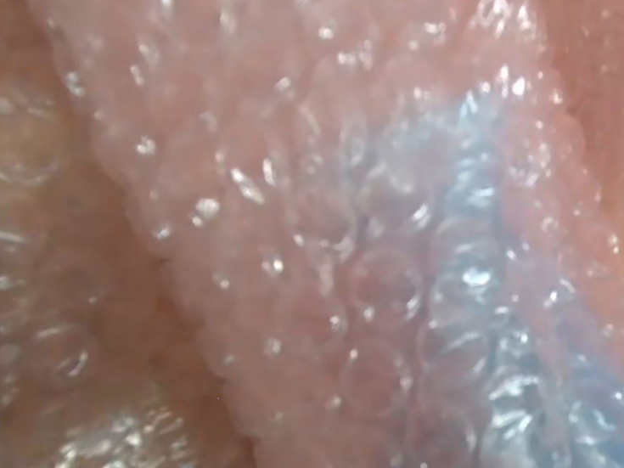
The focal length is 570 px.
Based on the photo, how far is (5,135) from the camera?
106mm

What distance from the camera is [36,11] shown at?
0.357ft

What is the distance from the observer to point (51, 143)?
0.354ft

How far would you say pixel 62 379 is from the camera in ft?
0.34

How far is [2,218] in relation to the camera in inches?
4.11

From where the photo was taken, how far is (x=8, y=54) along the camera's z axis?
10.7 centimetres

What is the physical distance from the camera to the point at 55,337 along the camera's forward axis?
10.5 centimetres

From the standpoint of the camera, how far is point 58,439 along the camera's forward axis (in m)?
0.10
